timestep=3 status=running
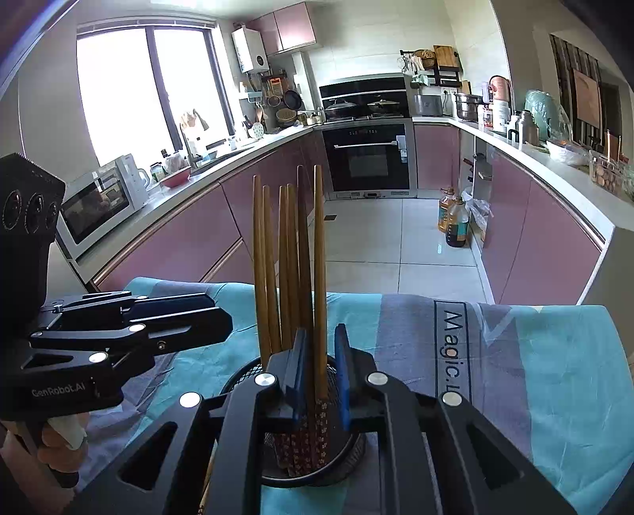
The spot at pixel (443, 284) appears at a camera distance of 128 cm.
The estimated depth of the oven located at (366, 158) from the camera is 207 cm.
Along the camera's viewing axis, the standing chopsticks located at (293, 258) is 14 cm out.
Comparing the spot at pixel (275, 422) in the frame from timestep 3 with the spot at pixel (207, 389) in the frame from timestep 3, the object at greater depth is the spot at pixel (207, 389) in the frame from timestep 3.
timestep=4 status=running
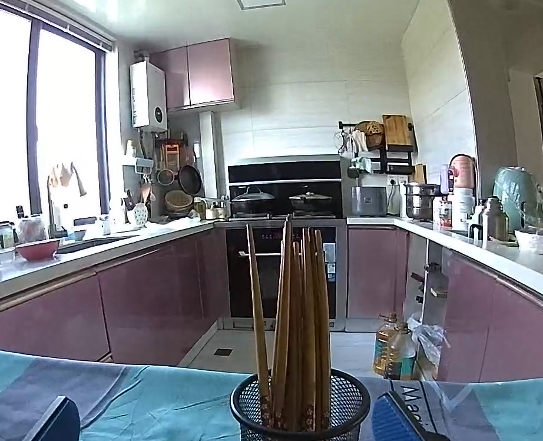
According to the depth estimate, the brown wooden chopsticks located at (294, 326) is 25 cm from the camera.
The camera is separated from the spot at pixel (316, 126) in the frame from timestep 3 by 200 cm.
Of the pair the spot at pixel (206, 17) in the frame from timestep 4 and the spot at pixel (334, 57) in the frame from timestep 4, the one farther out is the spot at pixel (334, 57) in the frame from timestep 4.
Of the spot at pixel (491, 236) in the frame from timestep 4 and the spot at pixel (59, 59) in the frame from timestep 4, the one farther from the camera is the spot at pixel (59, 59) in the frame from timestep 4.
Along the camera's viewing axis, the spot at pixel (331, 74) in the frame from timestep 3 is 200 cm out.
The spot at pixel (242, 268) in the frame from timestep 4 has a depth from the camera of 254 cm.
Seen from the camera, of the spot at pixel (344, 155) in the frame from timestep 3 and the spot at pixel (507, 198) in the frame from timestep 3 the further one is the spot at pixel (344, 155) in the frame from timestep 3.
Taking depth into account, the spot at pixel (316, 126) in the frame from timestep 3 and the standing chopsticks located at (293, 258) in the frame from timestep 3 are 233 cm apart.
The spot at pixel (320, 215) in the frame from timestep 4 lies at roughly 258 cm from the camera.
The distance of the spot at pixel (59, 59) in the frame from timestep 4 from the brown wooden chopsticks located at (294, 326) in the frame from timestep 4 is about 243 cm.
